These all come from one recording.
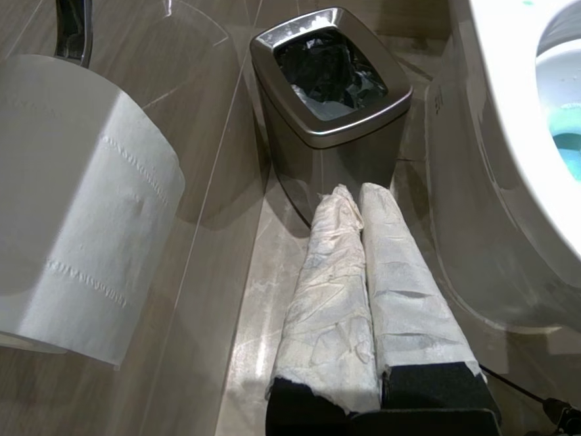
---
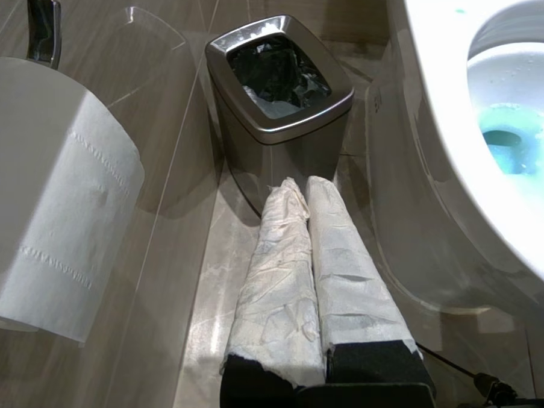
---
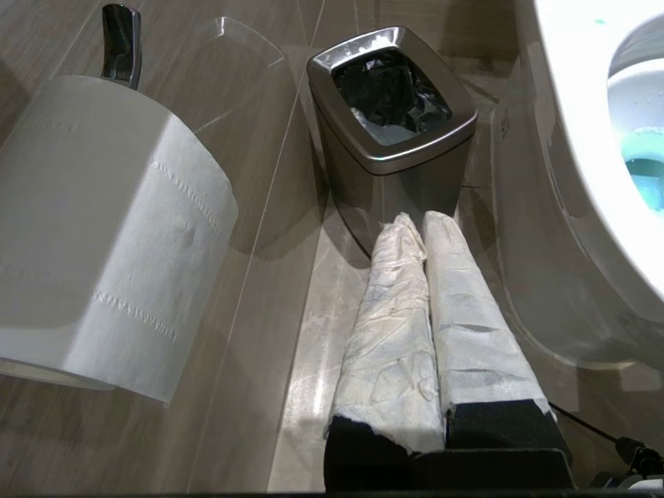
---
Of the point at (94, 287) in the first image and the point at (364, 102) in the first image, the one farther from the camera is the point at (364, 102) in the first image.
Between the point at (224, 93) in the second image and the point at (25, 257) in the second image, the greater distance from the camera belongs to the point at (224, 93) in the second image.
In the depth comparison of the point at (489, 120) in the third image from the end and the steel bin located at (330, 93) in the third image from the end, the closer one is the point at (489, 120) in the third image from the end.
